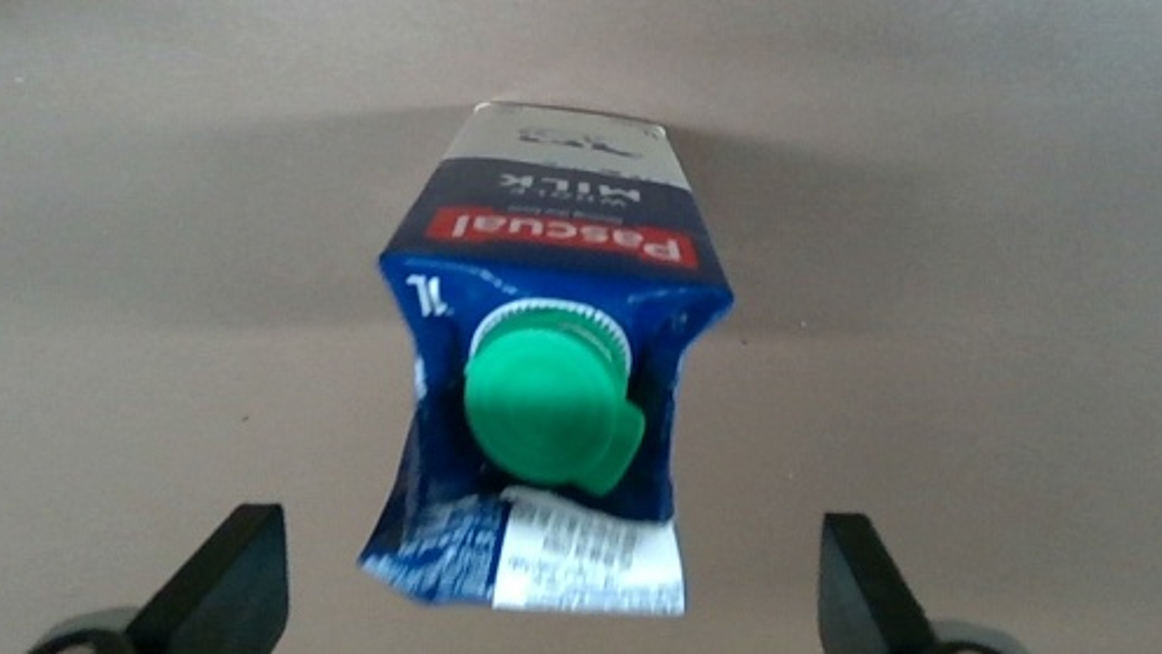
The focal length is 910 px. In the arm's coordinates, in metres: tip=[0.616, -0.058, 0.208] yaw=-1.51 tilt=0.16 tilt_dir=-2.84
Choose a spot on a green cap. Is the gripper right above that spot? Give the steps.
Green cap: pixel (549, 413)
Spot straight below the gripper: (556, 525)
Error right in the image ≈ 0.000 m
Error up in the image ≈ 0.025 m
Image right, in the arm's axes = (cos(yaw), sin(yaw)) = (cos(-1.51), sin(-1.51)) = (0.061, -0.998)
Image up, in the arm's axes = (-sin(yaw), cos(yaw)) = (0.998, 0.061)
Move = error right · image right + error up · image up = 0.000 · (0.061, -0.998) + 0.025 · (0.998, 0.061) = (0.025, 0.002) m
Goal = tip + move = (0.616, -0.058) + (0.025, 0.002) = (0.641, -0.056) m
Length of the move = √(0.025² + 0.002²) = 0.025 m
Lined up (within 0.02 m)? 0.025 ≥ 0.02, so no
